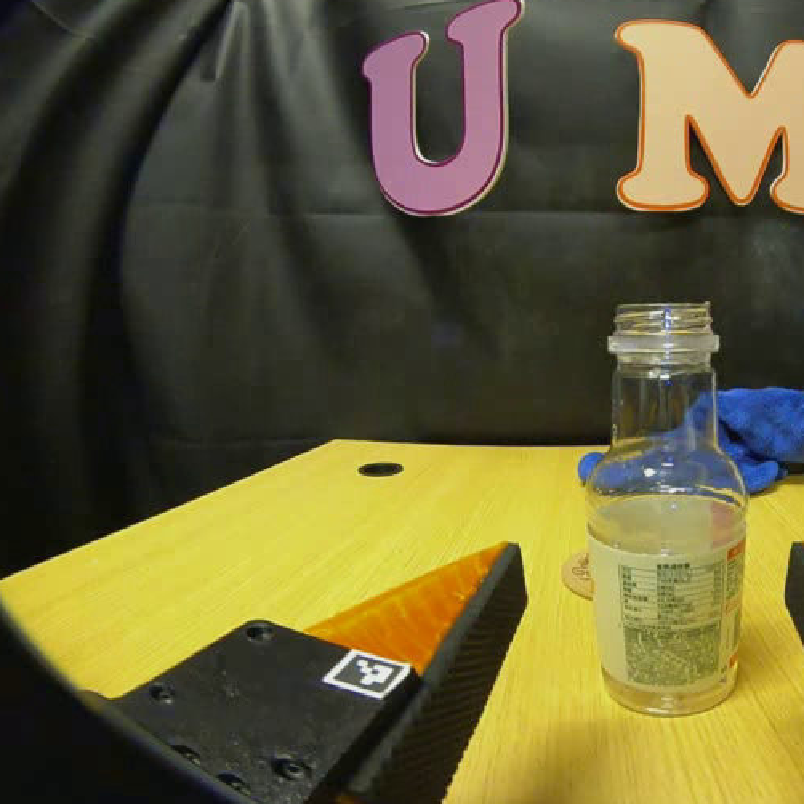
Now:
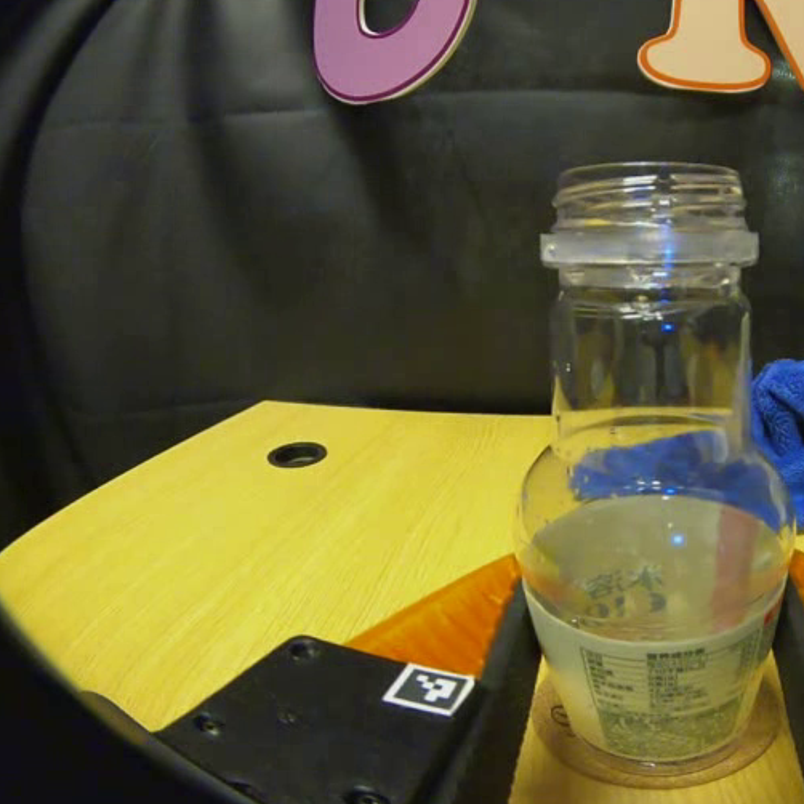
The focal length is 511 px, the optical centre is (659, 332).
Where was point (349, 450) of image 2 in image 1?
[418, 468]
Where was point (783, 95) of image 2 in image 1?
[720, 207]
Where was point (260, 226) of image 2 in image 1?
[338, 303]
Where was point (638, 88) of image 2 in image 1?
[617, 210]
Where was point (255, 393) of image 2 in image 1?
[328, 432]
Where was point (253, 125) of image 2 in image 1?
[330, 223]
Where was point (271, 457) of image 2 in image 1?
[360, 470]
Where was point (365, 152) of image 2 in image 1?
[422, 250]
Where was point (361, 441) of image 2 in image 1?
[425, 462]
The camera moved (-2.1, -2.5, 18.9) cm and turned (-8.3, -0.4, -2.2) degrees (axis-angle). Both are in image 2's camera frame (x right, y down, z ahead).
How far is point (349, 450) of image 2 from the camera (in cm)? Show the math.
In image 1: (418, 468)
Lens distortion: too large to triangulate
Depth ≈ 36.7 cm
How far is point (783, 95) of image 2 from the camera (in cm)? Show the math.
In image 1: (720, 207)
Lens distortion: too large to triangulate
Depth ≈ 40.1 cm
